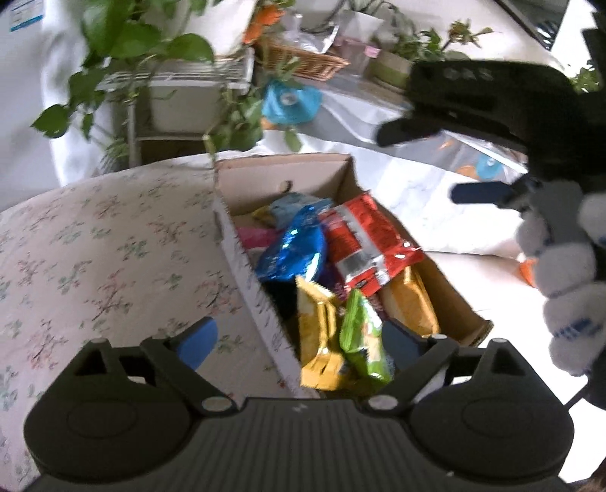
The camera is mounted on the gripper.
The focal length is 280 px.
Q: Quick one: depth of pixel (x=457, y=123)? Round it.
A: Close to 11 cm.
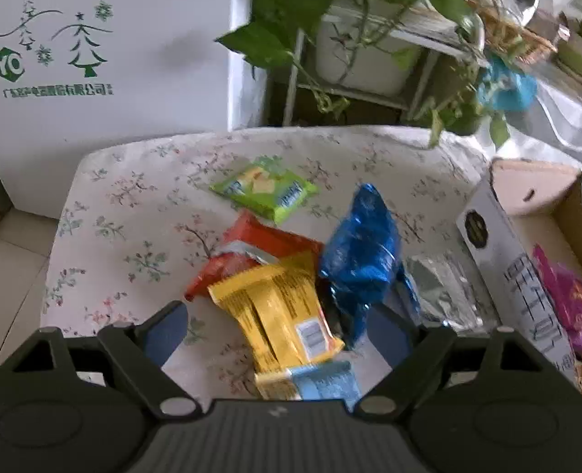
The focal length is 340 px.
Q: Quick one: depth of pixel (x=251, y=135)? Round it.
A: Close to 40 cm.
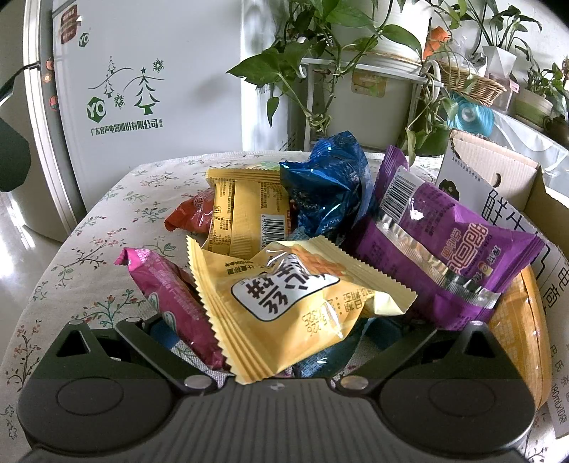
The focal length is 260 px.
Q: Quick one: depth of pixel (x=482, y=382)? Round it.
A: Close to 4 cm.
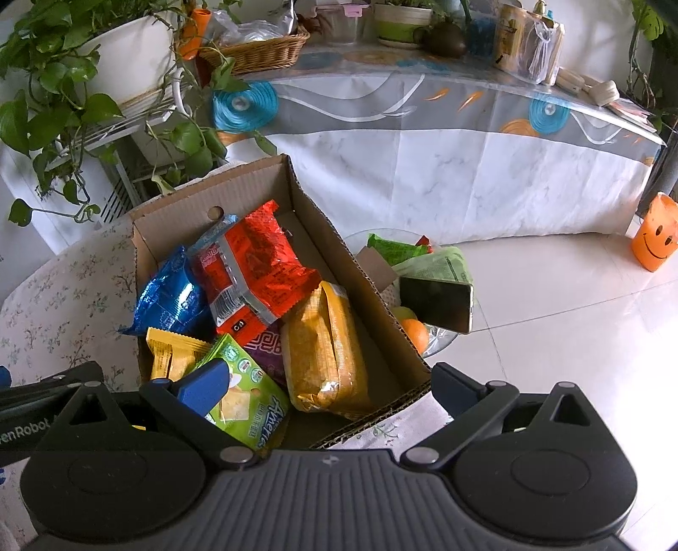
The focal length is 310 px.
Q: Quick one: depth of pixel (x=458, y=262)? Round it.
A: Close to 48 cm.
